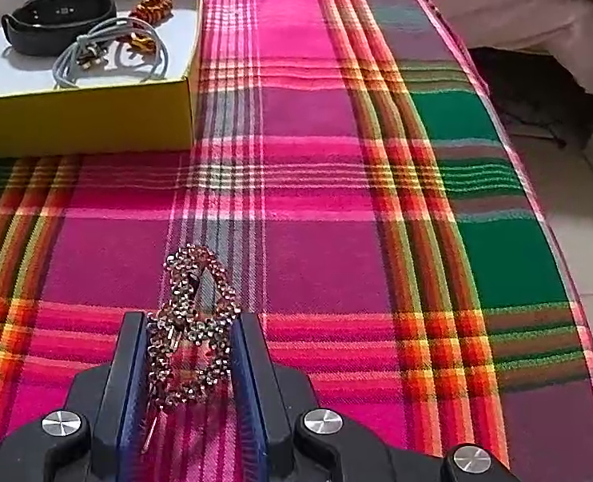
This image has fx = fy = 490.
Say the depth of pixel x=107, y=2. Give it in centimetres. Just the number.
23.8
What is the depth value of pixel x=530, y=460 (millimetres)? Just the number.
123
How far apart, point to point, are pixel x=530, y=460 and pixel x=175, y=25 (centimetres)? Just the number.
25.8
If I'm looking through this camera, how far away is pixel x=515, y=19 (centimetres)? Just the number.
70.5
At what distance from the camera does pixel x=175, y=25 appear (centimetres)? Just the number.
24.6
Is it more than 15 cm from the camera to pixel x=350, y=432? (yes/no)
no
